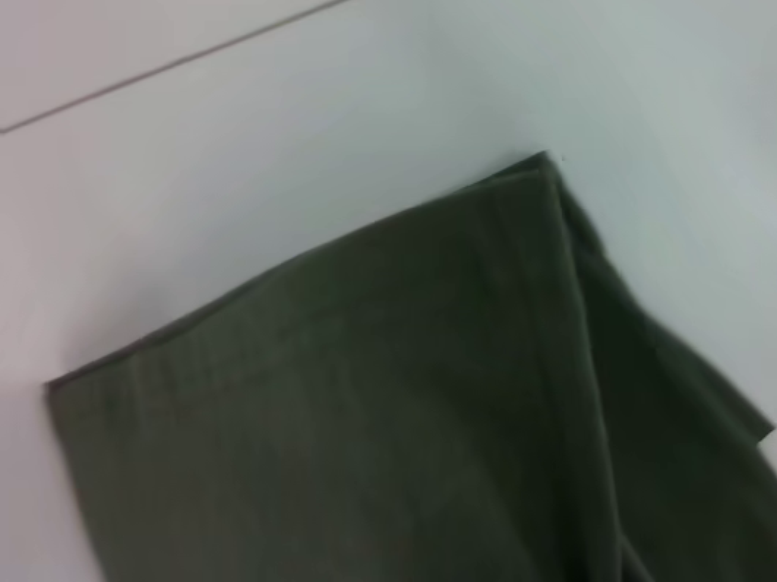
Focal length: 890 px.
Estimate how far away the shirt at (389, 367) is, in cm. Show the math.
True size ≈ 29.0 cm
Opposite edges: (82, 367), (713, 367)
Size in the image = 713 − 82 = 631 px
Distance = focal length × true size / size in the image = 890 × 29.0 / 631 = 40.9 cm
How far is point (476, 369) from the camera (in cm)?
40.9
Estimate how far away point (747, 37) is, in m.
0.533
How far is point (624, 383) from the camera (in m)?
0.427
